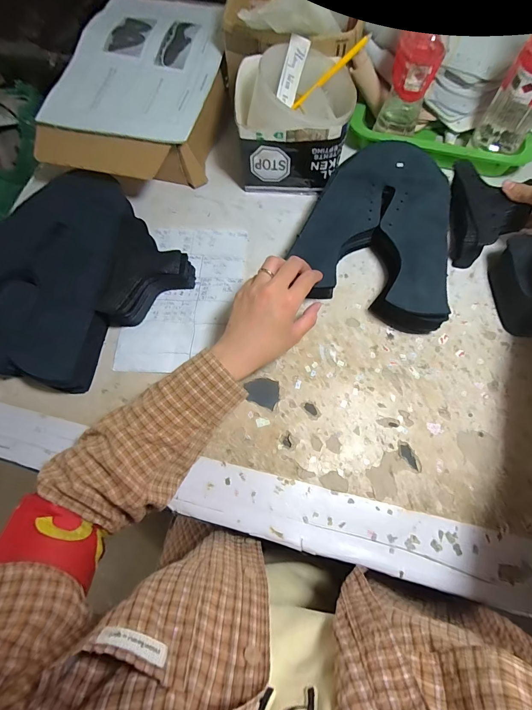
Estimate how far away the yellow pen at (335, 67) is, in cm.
43.4
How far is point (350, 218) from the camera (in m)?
0.41
